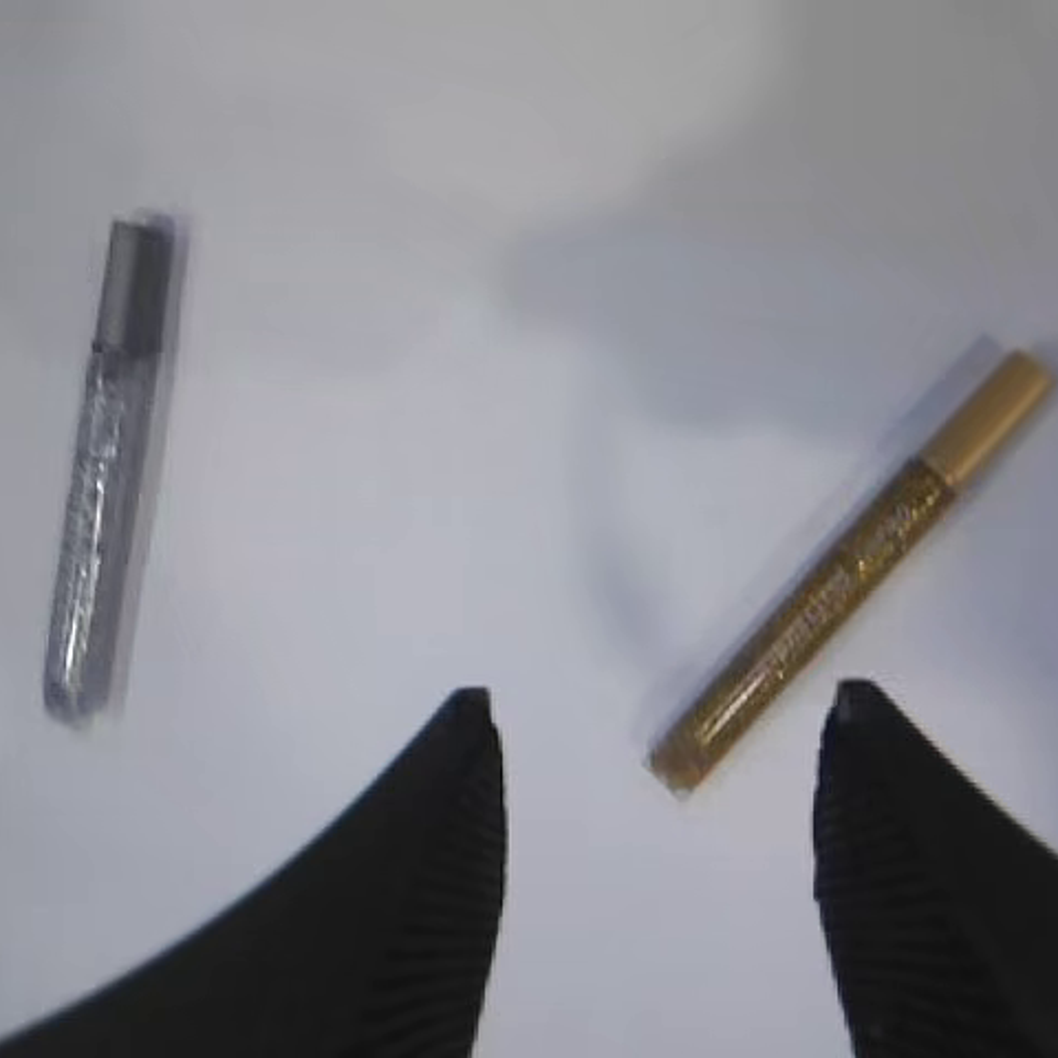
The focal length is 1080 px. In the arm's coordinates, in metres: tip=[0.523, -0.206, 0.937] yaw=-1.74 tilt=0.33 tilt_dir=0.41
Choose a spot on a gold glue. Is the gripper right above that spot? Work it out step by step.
Gold glue: at (856, 571)
Spot straight below the gripper: (753, 503)
Gap right in the image ≈ 0.025 m
Gap up in the image ≈ -0.013 m
Image right, in the arm's axes = (cos(yaw), sin(yaw)) = (cos(-1.74), sin(-1.74)) = (-0.168, -0.986)
Image up, in the arm's axes = (-sin(yaw), cos(yaw)) = (0.986, -0.168)
Move = gap right · image right + gap up · image up = 0.025 · (-0.168, -0.986) + (-0.013) · (0.986, -0.168) = (-0.017, -0.022) m
Goal = tip + move = (0.523, -0.206) + (-0.017, -0.022) = (0.506, -0.228) m
Distance to move = √((-0.017)² + (-0.022)²) = 0.028 m
Lined up (within 0.02 m)? 0.028 ≥ 0.02, so no
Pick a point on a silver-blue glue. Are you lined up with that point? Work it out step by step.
Silver-blue glue: at (102, 468)
Spot straight below the gripper: (753, 503)
Gap right in the image ≈ -0.167 m
Gap up in the image ≈ 0.007 m
Image right, in the arm's axes = (cos(yaw), sin(yaw)) = (cos(-1.74), sin(-1.74)) = (-0.168, -0.986)
Image up, in the arm's axes = (-sin(yaw), cos(yaw)) = (0.986, -0.168)
Move = gap right · image right + gap up · image up = -0.167 · (-0.168, -0.986) + 0.007 · (0.986, -0.168) = (0.035, 0.163) m
Goal = tip + move = (0.523, -0.206) + (0.035, 0.163) = (0.558, -0.043) m
Distance to move = √(0.035² + 0.163²) = 0.167 m
Lined up (within 0.02 m)? 0.167 ≥ 0.02, so no
